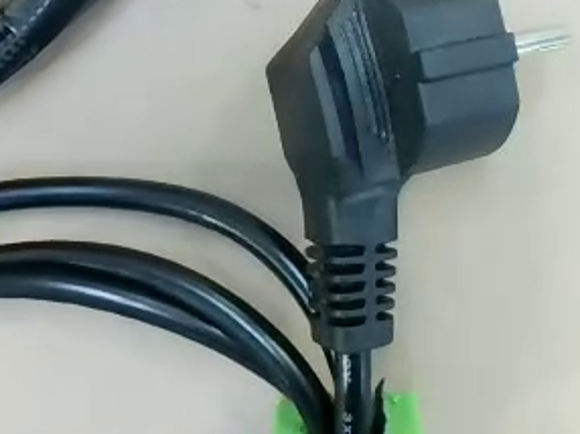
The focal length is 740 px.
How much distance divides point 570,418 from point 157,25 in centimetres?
13.7

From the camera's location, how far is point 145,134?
0.152 metres

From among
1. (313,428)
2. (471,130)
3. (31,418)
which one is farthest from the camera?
(31,418)

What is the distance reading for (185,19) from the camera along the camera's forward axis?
146 mm

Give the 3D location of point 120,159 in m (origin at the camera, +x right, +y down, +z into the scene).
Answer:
(-0.036, -0.012, 0.153)

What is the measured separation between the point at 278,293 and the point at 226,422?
36mm

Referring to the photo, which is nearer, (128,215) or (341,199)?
(341,199)

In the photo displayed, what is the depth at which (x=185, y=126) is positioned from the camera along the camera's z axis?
152mm

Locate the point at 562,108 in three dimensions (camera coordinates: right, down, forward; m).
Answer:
(0.061, -0.024, 0.154)

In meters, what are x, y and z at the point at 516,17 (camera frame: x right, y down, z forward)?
(0.049, -0.042, 0.149)

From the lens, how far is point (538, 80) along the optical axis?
0.153 meters

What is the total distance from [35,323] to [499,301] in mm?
108

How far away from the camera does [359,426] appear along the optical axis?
5.31 inches

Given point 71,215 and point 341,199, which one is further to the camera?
point 71,215

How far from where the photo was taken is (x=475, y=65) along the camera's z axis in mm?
116

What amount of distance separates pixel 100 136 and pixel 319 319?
0.200 ft

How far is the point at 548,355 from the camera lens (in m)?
0.170

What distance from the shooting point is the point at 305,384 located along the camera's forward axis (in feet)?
0.489

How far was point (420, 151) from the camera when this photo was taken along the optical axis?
117mm

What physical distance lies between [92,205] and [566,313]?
4.42 inches

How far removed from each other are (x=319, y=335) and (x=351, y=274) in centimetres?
1.5

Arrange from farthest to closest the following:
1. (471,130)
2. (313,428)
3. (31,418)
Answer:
(31,418) > (313,428) > (471,130)

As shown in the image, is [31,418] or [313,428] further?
[31,418]
